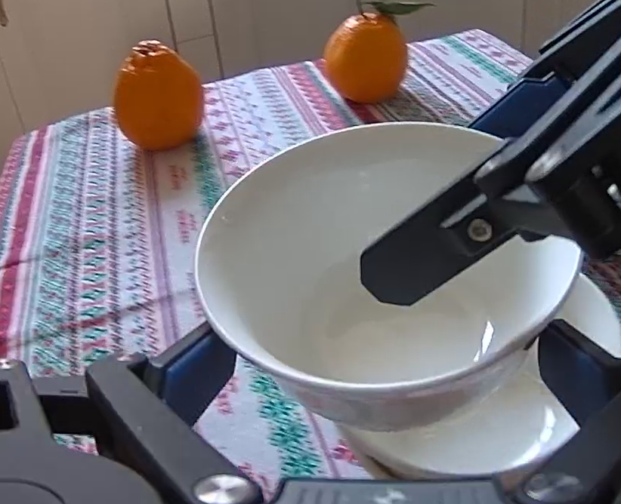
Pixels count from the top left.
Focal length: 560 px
> Which is farther away in this picture, the patterned tablecloth at pixel column 94, row 228 or the point at column 532, row 214?
a) the point at column 532, row 214
b) the patterned tablecloth at pixel column 94, row 228
b) the patterned tablecloth at pixel column 94, row 228
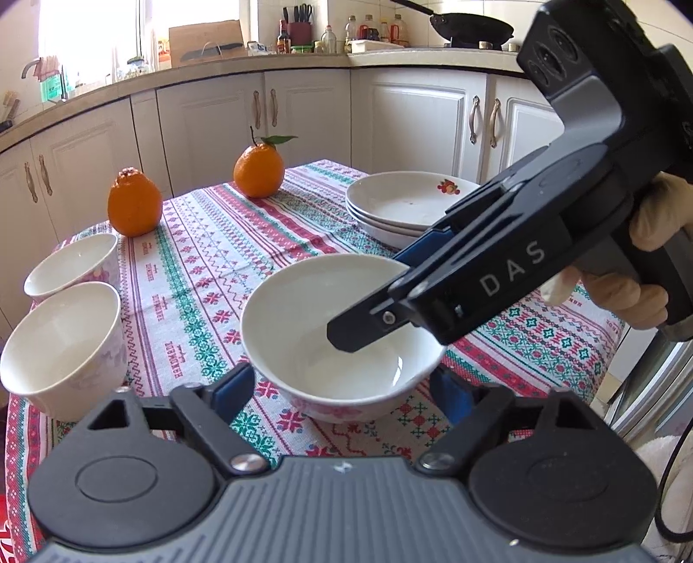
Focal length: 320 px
> Which is farther away in this picture, the patterned tablecloth at pixel column 208, row 269 or the point at column 139, row 351?
a) the point at column 139, row 351
b) the patterned tablecloth at pixel column 208, row 269
b) the patterned tablecloth at pixel column 208, row 269
